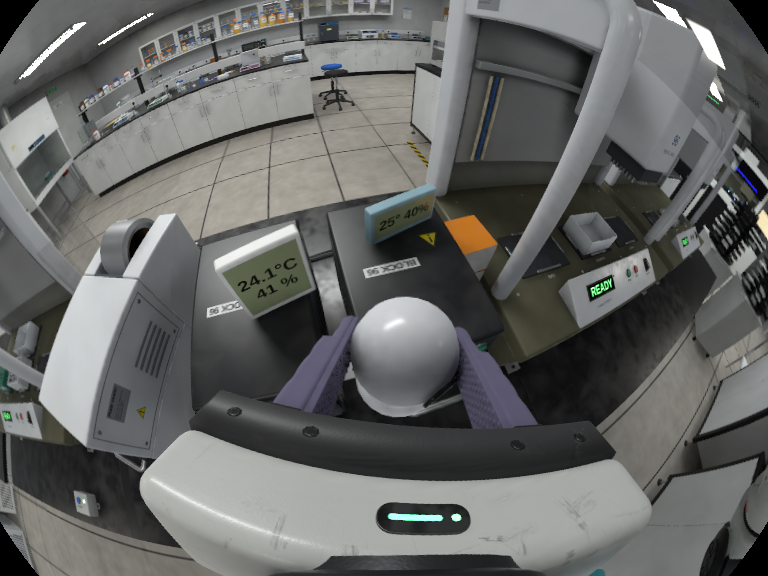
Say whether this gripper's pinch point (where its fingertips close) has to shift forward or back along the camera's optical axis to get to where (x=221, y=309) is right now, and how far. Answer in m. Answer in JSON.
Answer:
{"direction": "forward", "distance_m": 0.085}

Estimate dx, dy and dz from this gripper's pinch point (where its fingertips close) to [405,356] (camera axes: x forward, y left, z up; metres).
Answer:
(-0.066, 0.004, 0.002)

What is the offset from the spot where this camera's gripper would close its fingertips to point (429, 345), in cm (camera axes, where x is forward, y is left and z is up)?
(-6.4, -0.9, 0.7)

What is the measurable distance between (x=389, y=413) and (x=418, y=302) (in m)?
0.094

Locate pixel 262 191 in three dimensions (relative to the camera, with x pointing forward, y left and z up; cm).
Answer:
(208.8, 105.4, 83.7)

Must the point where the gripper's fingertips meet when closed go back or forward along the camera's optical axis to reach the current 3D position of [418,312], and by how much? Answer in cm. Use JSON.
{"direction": "back", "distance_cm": 5.3}

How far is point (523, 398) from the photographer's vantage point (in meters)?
0.432

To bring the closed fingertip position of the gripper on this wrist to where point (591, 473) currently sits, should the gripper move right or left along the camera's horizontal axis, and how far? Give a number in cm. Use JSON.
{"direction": "right", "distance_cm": 4.0}

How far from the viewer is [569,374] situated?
453 millimetres

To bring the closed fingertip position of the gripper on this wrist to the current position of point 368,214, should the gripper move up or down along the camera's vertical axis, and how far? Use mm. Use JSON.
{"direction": "up", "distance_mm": 123}

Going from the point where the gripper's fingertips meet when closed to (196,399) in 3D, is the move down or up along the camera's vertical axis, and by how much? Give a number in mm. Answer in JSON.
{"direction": "down", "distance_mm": 84}

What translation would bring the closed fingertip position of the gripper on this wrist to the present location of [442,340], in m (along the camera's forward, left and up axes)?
(-0.058, -0.017, 0.008)

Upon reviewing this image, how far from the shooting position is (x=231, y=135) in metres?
2.753

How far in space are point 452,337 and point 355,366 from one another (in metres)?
0.060

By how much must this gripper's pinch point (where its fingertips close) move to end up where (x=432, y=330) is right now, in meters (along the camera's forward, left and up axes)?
(-0.059, -0.011, 0.014)

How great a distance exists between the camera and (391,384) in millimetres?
142

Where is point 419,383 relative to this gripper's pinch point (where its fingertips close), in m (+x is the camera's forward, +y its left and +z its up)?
(-0.064, -0.004, -0.015)

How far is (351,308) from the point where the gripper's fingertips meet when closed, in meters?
0.110

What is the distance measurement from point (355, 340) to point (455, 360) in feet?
0.199

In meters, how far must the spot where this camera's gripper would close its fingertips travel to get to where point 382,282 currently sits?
0.123
